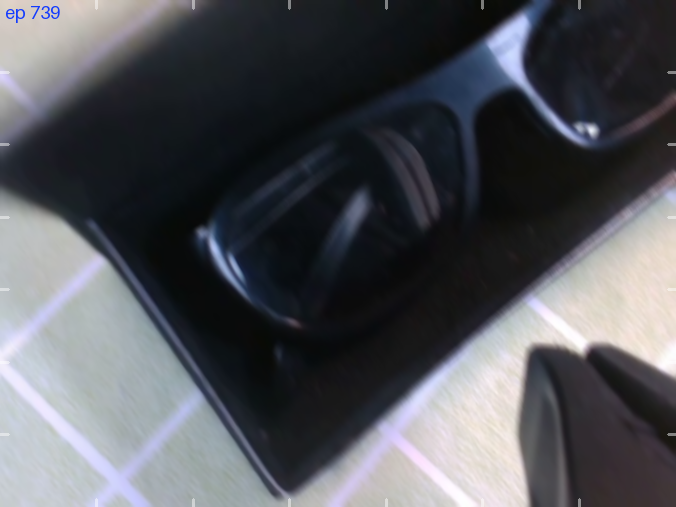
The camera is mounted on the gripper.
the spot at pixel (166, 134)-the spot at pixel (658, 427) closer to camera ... The spot at pixel (658, 427).
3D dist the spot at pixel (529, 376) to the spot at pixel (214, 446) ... 7.4 cm.
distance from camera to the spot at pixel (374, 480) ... 14.8 cm.
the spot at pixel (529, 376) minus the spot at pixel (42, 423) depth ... -3.4 cm.
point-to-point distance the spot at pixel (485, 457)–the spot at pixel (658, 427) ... 7.0 cm.
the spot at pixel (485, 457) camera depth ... 15.0 cm.
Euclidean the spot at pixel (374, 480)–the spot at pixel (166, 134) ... 8.9 cm.
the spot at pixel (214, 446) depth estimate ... 14.7 cm.
